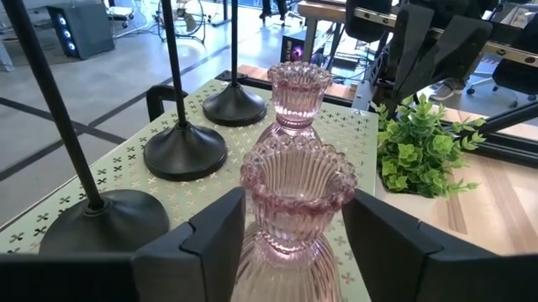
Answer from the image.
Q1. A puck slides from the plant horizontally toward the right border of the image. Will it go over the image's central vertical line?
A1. no

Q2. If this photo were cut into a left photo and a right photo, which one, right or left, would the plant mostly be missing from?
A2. left

